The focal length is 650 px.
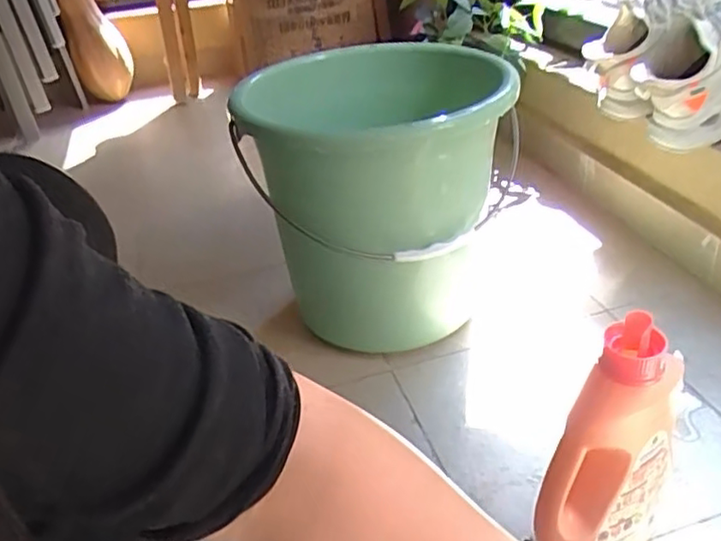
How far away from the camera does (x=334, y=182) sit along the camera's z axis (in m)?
0.676

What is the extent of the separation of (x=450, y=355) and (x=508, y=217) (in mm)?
404

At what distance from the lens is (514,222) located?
1.107 m

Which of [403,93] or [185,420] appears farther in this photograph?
[403,93]

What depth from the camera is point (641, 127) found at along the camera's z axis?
955mm

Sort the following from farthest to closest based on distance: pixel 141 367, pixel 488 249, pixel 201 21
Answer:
pixel 201 21 > pixel 488 249 > pixel 141 367

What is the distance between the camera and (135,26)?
1837mm

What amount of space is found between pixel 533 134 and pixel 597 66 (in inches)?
11.38

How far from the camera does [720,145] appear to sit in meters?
0.820

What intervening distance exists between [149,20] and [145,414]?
72.10 inches

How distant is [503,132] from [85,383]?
3.241ft

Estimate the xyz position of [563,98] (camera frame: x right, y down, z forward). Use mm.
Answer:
(357, -303, 1140)

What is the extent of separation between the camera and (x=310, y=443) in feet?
0.908

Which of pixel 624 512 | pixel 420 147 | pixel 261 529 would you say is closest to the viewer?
pixel 261 529

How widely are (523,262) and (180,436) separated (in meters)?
0.896

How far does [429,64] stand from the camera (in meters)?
0.855

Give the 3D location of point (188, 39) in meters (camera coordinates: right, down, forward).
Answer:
(-0.474, -0.637, 1.794)

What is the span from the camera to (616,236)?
991 millimetres

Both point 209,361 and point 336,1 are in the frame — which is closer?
point 209,361

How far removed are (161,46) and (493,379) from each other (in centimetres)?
140.4

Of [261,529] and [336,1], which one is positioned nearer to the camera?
[261,529]

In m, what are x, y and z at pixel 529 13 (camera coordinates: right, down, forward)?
(0.337, -0.513, 1.296)

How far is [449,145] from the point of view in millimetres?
673
